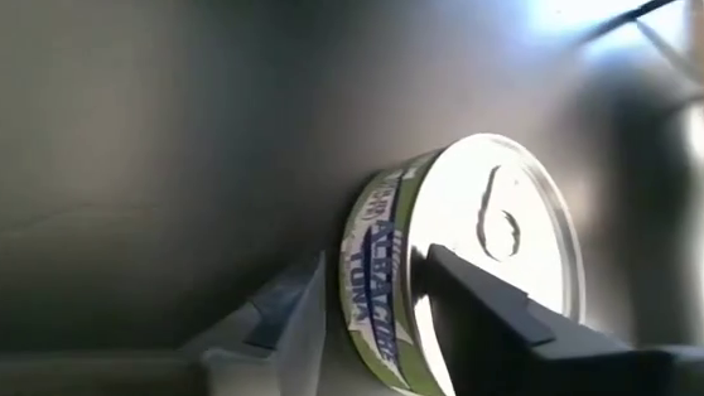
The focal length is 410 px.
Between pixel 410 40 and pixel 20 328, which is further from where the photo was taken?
pixel 410 40

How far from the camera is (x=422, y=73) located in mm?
150

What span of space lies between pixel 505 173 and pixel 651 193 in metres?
0.197

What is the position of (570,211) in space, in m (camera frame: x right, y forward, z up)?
(0.105, 0.199, -0.006)

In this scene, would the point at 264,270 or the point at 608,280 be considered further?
the point at 608,280

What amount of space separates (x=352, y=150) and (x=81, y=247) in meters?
0.076

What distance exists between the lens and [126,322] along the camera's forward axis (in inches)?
3.48

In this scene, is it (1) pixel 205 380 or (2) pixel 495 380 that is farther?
(2) pixel 495 380

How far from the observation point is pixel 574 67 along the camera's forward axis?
22.1 centimetres

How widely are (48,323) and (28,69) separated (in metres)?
0.052

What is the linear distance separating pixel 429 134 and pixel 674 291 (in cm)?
22.1

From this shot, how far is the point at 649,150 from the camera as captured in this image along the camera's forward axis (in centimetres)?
26.5

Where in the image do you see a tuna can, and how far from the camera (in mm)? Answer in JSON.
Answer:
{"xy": [372, 284], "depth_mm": 105}

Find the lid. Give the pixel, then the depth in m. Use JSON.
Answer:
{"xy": [498, 221], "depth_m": 0.118}

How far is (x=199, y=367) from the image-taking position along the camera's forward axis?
1.40 inches

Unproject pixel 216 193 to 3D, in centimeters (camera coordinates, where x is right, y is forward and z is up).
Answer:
(-3.4, 10.3, 0.1)

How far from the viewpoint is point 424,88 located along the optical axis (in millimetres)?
150

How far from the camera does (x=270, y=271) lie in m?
0.108

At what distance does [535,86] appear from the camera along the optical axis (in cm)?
19.5
